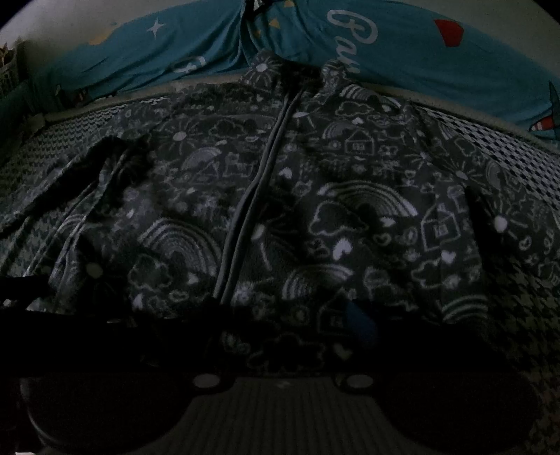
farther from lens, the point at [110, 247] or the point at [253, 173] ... the point at [253, 173]
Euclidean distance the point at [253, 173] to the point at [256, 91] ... 6.5 inches
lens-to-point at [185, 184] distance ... 9.0 inches
